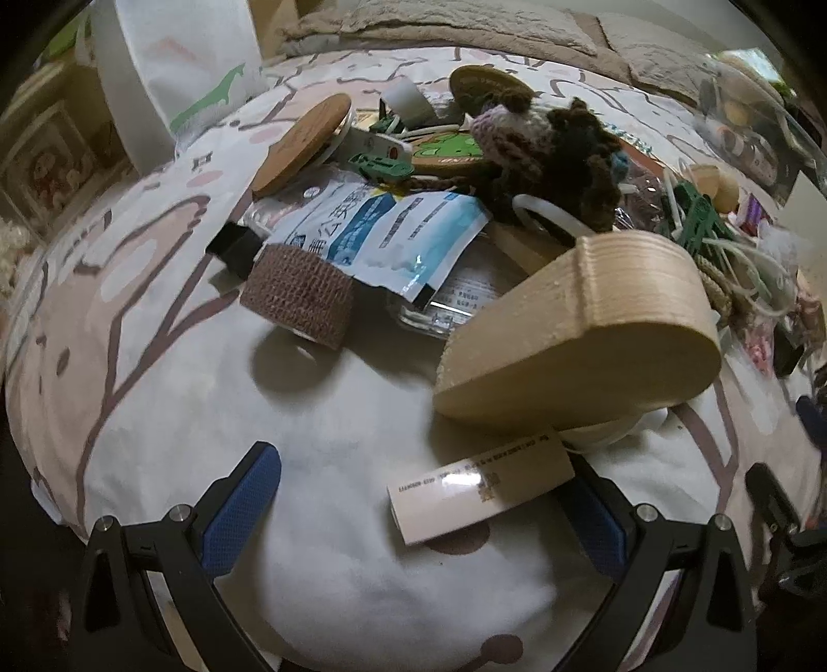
If a marble started at the knitted toy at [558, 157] and rolled straight toward the right edge of the photo, would it cross the photo's centre line?
no
Would the knitted toy have to shift left in the image to move horizontally toward the brown bandage roll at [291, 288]?
yes
